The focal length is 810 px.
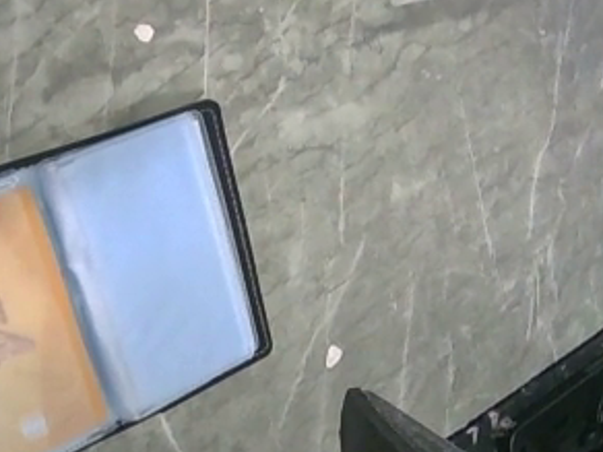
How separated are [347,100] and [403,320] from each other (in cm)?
10.7

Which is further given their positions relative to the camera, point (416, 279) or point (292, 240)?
point (416, 279)

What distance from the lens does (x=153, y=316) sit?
283mm

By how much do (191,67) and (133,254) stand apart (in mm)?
76

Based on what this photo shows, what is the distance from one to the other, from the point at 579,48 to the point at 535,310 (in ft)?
0.476

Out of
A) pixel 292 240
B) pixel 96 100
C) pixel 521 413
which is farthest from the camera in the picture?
pixel 521 413

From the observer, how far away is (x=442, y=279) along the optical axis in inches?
16.05

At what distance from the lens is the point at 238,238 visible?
30.9 centimetres

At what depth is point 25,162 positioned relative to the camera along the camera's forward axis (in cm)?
25.8

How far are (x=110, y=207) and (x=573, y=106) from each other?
300 millimetres

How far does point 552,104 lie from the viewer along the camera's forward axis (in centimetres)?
46.2

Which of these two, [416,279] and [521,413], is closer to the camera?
[416,279]

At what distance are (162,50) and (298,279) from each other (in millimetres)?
110

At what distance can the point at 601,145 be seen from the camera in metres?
0.497

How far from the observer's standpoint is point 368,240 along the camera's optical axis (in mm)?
371

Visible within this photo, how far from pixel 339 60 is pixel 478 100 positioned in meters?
0.095

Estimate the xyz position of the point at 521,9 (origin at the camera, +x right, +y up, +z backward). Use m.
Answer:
(0.109, 0.108, -0.439)

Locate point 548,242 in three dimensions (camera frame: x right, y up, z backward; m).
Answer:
(0.133, -0.010, -0.466)

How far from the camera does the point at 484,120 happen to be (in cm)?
42.3

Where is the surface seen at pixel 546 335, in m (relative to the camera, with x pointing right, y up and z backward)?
(0.135, -0.062, -0.469)

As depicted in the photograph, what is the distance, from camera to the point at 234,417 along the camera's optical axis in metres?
0.324

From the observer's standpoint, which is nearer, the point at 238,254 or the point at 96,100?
the point at 96,100

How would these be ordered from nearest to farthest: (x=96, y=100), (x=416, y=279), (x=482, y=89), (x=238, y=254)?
(x=96, y=100) → (x=238, y=254) → (x=416, y=279) → (x=482, y=89)
